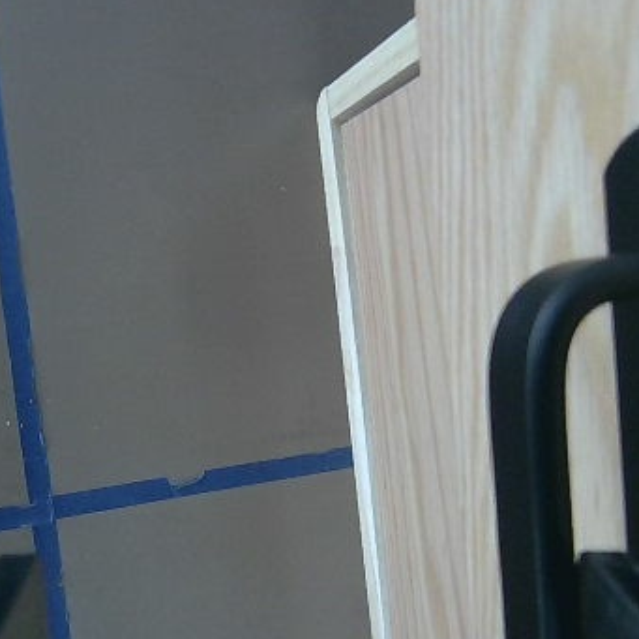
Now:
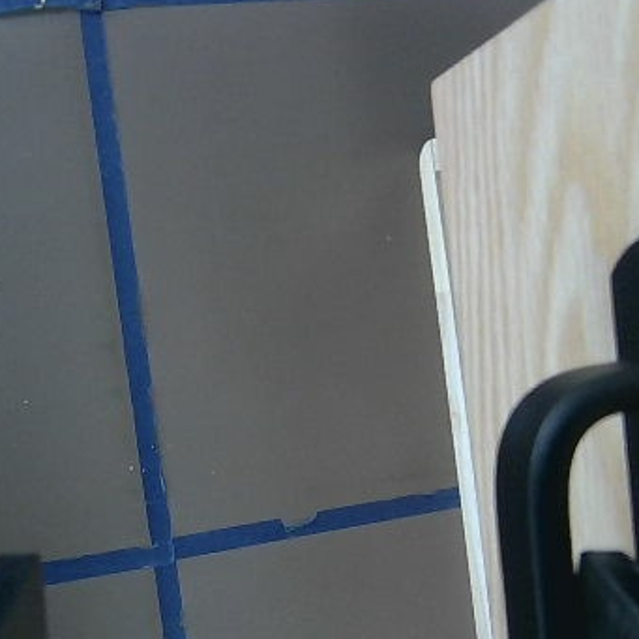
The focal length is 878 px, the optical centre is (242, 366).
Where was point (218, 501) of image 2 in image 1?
[101, 458]
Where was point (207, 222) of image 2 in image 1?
[91, 166]
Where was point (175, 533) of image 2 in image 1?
[54, 491]
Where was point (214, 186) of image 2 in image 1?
[100, 128]
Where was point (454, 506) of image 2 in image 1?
[347, 466]
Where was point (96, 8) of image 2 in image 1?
out of view
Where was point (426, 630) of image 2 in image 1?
[317, 592]
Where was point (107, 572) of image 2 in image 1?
out of view
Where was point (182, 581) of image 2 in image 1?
[62, 541]
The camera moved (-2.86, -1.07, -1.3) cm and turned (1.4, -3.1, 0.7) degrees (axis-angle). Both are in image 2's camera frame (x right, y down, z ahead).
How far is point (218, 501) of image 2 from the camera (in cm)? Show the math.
In image 1: (101, 458)
Lens distortion: small
Corrected for the turn = (101, 458) rotated by (-1.4, 3.1, -0.7) degrees = (150, 480)
Shift in x = 150 − 218 = -68 px
Pixels from centre = 150 − 242 = -92 px
Depth = (focal length × move right − pixels from centre × move ahead) / shift = (878 × (-2.86) − (-92) × (-1.3)) / (-68) = (-2511.08 − 119.6) / (-68) = -2630.68 / (-68) = 38.7 cm
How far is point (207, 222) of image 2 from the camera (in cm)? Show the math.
In image 1: (91, 166)
Lens distortion: small
Corrected for the turn = (91, 166) rotated by (-1.4, 3.1, -0.7) degrees = (138, 191)
Shift in x = 138 − 207 = -69 px
Pixels from centre = 138 − 242 = -104 px
Depth = (focal length × move right − pixels from centre × move ahead) / shift = (878 × (-2.86) − (-104) × (-1.3)) / (-69) = (-2511.08 − 135.2) / (-69) = -2646.28 / (-69) = 38.4 cm
